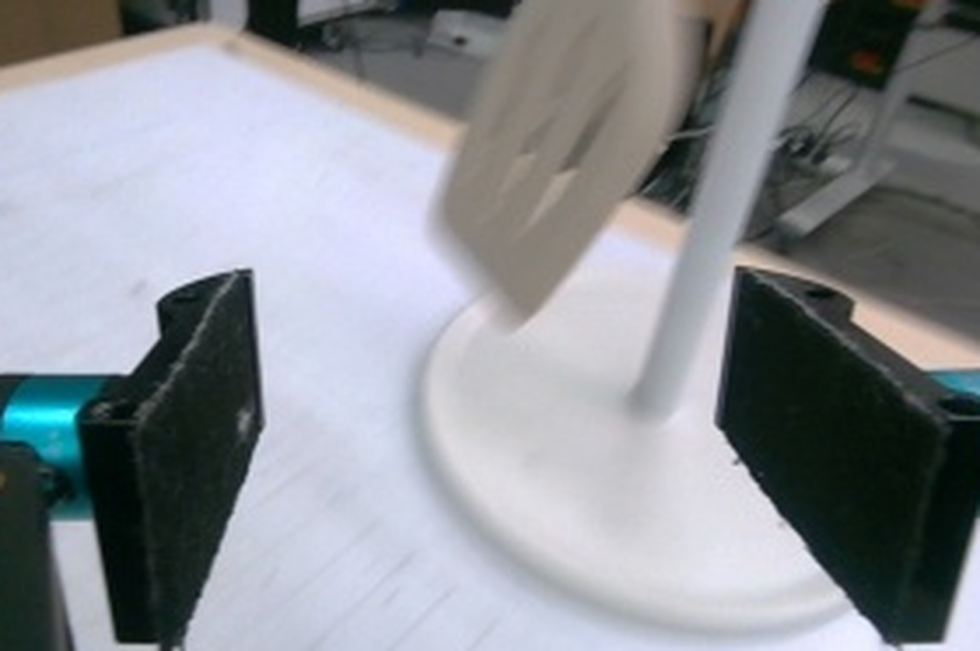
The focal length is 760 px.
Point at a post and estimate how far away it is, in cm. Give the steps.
Location: (743, 138)
Edge pixels: (712, 132), (772, 152)
Apparent span = √((772 − 712)² + (152 − 132)²) = 63 px
Real span ≈ 2.1 cm
Depth = focal length × real span ÷ apparent span = 760 × 2.1 ÷ 63 = 25.3 cm
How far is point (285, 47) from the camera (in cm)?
154.7
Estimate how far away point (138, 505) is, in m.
0.068
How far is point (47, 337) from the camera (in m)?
0.373
